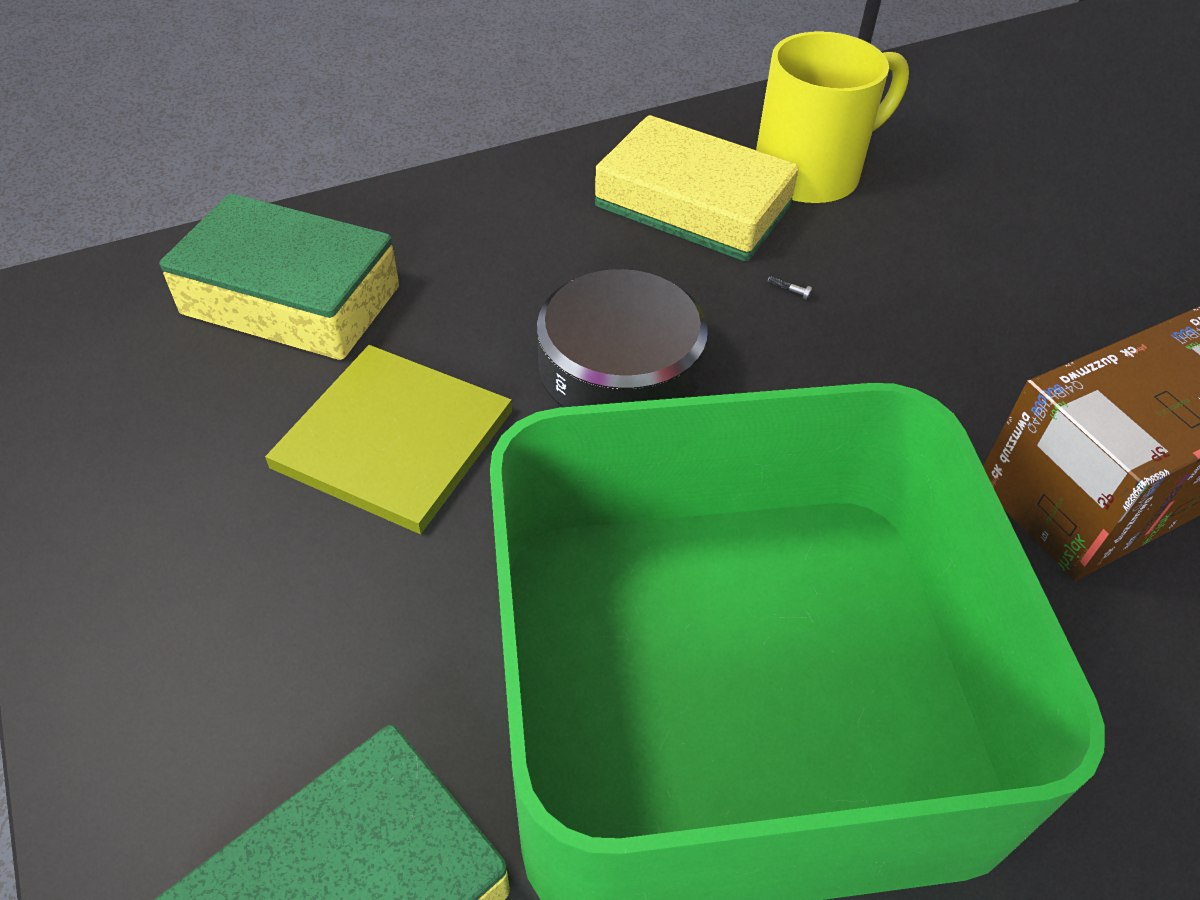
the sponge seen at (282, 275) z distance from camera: 499 millimetres
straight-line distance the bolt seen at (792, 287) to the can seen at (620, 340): 128 millimetres
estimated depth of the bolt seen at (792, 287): 550 millimetres
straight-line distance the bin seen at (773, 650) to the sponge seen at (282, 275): 304 millimetres
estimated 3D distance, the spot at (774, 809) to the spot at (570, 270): 319 millimetres
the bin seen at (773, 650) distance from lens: 406 millimetres
